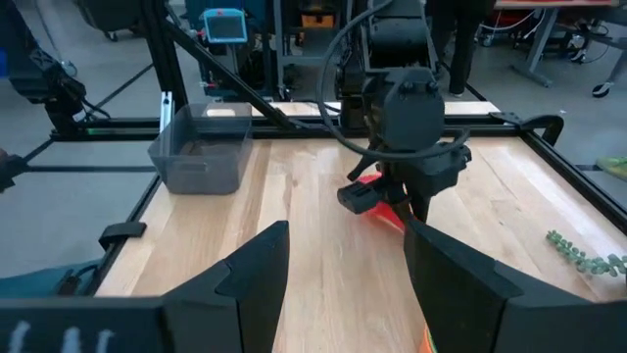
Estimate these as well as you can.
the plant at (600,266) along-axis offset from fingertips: 0.22 metres
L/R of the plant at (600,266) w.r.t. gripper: right
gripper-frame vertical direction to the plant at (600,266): down
